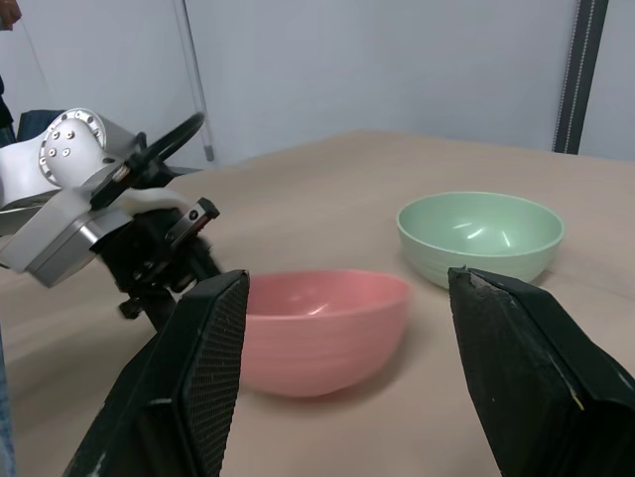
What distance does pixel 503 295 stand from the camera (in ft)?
0.243

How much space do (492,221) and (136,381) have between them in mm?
372

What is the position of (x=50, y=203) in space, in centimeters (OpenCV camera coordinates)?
(-13.3, -1.8, 19.7)

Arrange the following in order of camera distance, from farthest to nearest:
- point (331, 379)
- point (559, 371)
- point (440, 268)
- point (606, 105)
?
point (606, 105) → point (440, 268) → point (331, 379) → point (559, 371)

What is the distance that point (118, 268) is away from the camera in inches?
9.44

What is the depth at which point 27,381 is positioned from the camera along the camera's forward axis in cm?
28.2

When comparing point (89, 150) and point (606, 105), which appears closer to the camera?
point (89, 150)

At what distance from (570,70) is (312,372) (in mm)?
899

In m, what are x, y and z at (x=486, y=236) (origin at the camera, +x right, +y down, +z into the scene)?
(0.166, -0.002, 0.371)

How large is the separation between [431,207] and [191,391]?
0.338 metres

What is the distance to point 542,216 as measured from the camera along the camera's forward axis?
1.103 ft

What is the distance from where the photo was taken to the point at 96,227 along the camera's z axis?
204 mm

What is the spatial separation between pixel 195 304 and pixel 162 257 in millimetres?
176

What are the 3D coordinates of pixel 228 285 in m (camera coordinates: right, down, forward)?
(-0.018, 0.010, 0.086)

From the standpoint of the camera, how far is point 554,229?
0.316 metres

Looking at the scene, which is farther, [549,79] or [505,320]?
[549,79]

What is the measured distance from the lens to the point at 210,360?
6.9 cm

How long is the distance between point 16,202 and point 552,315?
28.7 centimetres

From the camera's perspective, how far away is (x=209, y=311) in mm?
73

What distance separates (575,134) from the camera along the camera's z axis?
0.817 metres

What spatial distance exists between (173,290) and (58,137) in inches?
4.80

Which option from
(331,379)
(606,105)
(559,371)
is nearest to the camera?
(559,371)
